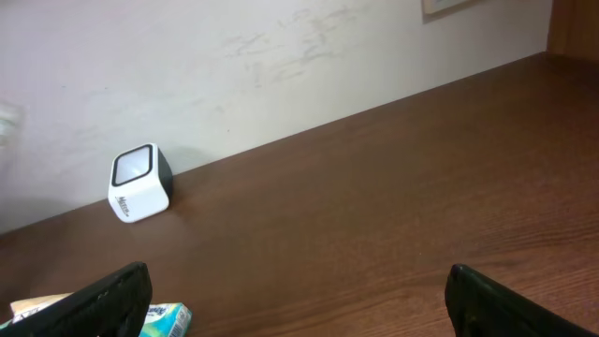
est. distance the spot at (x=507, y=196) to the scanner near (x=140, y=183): 515mm.
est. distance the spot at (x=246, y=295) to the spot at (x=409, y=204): 208mm.
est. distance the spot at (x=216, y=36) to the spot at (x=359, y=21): 255mm.
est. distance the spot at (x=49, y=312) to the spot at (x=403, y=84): 636mm.
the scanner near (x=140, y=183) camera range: 500mm.
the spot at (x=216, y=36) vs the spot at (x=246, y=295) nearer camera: The spot at (x=246, y=295).
